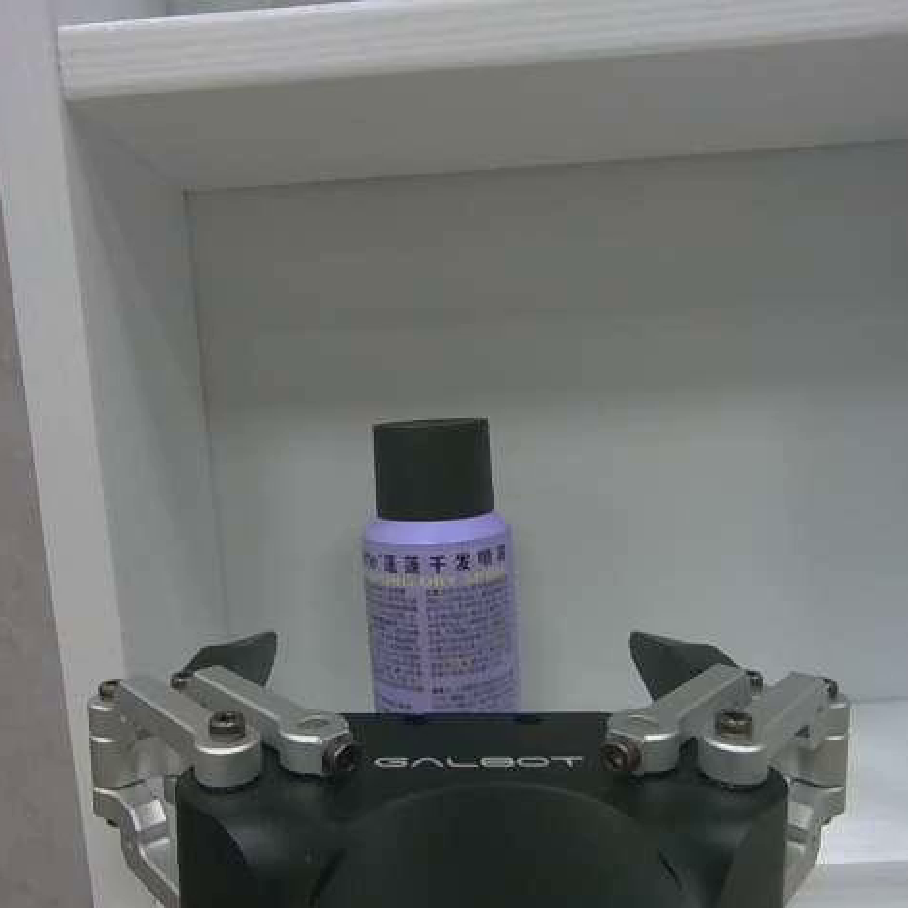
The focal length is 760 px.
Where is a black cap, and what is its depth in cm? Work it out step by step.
Location: (432, 463)
Edges: (377, 472), (490, 467)
Apparent size = √((490 − 377)² + (472 − 467)²) = 113 px
Actual size ≈ 3.2 cm
Distance from the camera = focal length × actual size ÷ apparent size = 760 × 3.2 ÷ 113 = 21.5 cm
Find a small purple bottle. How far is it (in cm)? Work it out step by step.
Location: (440, 579)
Edges: (364, 571), (512, 563)
Apparent size = √((512 − 364)² + (571 − 563)²) = 148 px
Actual size ≈ 4.2 cm
Distance from the camera = focal length × actual size ÷ apparent size = 760 × 4.2 ÷ 148 = 21.6 cm
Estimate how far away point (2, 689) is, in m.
0.306
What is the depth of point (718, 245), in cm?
27.1
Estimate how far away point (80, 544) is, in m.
0.188
